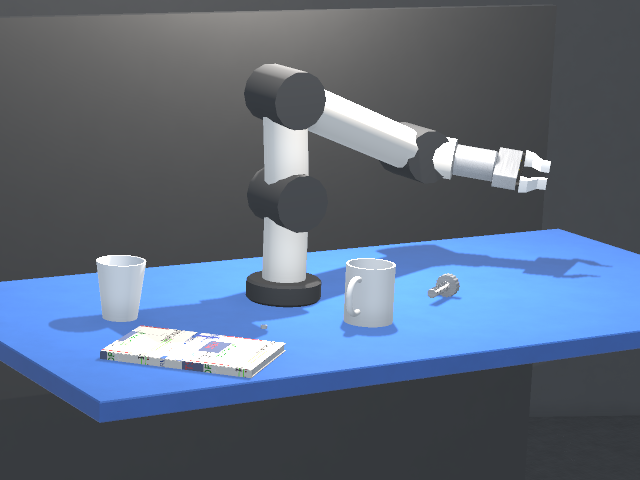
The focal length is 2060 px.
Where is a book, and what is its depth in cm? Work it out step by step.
Location: (194, 351)
Edges: (115, 341), (272, 361)
Apparent size = √((272 − 115)² + (361 − 341)²) = 158 px
Real size ≈ 23.4 cm
Distance from the camera = focal length × real size ÷ apparent size = 2060 × 23.4 ÷ 158 = 305.1 cm
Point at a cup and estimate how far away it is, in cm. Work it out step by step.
Location: (120, 286)
Edges: (99, 288), (141, 288)
Apparent size = 141 − 99 = 42 px
Real size ≈ 6.4 cm
Distance from the camera = focal length × real size ÷ apparent size = 2060 × 6.4 ÷ 42 = 313.9 cm
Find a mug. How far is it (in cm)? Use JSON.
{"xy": [369, 292], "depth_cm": 319.6}
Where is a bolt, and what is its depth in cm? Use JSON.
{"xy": [445, 286], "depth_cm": 339.7}
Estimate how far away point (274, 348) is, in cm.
301.6
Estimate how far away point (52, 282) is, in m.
3.403
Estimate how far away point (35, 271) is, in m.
3.496
